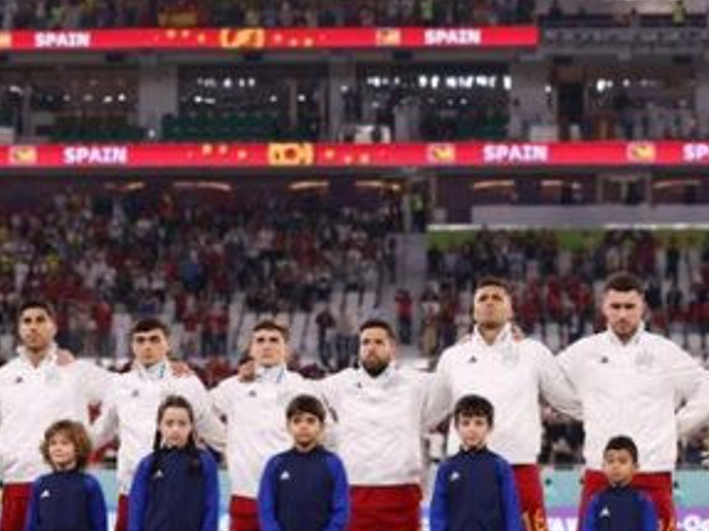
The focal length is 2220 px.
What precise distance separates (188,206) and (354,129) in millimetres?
5490

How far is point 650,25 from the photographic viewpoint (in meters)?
53.9

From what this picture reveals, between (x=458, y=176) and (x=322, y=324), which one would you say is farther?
(x=458, y=176)

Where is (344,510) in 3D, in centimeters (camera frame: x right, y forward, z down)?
(-6, 1434, 158)

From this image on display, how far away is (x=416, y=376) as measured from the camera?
1535 centimetres

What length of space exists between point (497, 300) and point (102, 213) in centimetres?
4072

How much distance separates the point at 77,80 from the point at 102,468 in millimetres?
20677

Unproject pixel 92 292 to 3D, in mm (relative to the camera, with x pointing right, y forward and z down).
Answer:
(-5890, 49778, 611)

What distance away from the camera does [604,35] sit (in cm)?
5352

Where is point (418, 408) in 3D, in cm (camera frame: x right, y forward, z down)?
(44, 1526, 99)

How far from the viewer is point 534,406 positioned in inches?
596

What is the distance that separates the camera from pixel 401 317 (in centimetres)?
4680

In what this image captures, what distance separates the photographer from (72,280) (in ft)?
164

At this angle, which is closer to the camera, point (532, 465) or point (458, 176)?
point (532, 465)

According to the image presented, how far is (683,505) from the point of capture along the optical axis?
3520 cm

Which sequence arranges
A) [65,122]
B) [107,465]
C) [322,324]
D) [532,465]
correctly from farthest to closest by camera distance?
[65,122], [322,324], [107,465], [532,465]

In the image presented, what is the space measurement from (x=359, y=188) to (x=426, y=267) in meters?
5.04

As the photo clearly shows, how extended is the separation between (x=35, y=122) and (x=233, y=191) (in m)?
5.26

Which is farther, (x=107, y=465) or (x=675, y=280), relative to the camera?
(x=675, y=280)

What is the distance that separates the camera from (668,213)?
53.1m

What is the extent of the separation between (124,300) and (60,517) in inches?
1394

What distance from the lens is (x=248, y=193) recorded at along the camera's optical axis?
5610 cm

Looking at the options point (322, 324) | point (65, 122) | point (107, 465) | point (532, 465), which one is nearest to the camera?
point (532, 465)
